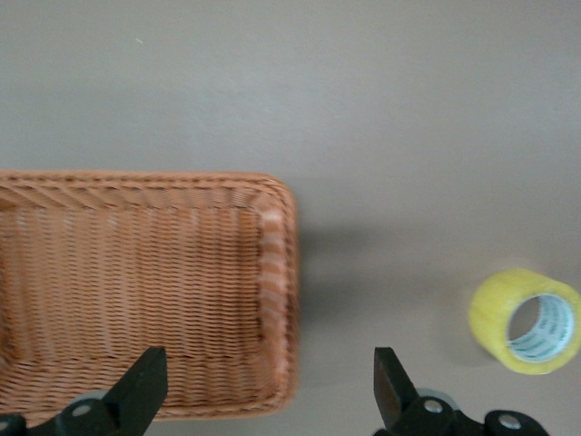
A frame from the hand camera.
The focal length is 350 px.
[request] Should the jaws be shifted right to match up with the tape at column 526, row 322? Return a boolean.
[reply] True
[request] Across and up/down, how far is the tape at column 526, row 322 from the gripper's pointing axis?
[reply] Go 12 in right and 3 in down.
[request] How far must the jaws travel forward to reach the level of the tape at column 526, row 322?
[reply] Still 10 in.
